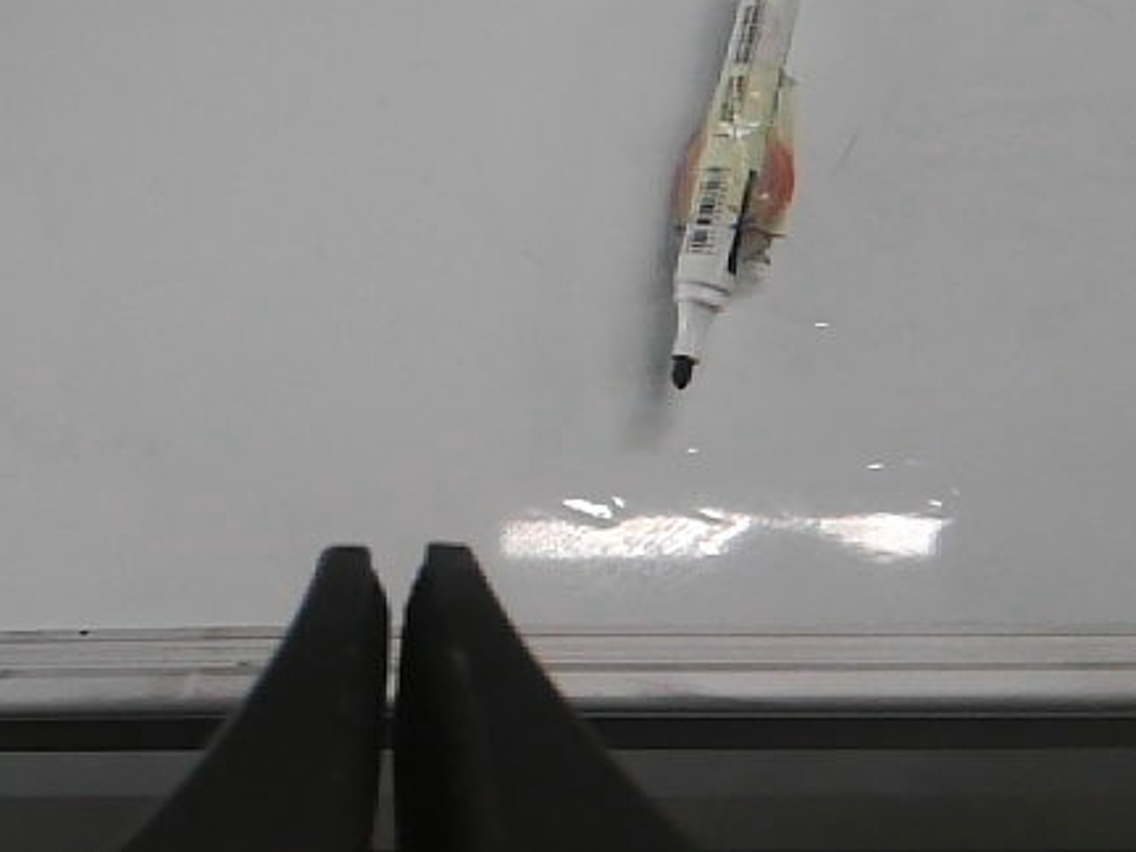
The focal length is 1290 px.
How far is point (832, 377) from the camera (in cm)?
33.8
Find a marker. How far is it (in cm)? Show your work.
Pixel: (737, 172)
Edges: (698, 134), (789, 148)
Apparent size = sqrt((789 - 698)**2 + (148 - 134)**2) = 92 px
Actual size ~ 2.5 cm
Depth = focal length * actual size / apparent size = 1290 * 2.5 / 92 = 35.1 cm
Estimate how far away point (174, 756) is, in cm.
31.5
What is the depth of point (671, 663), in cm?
31.7
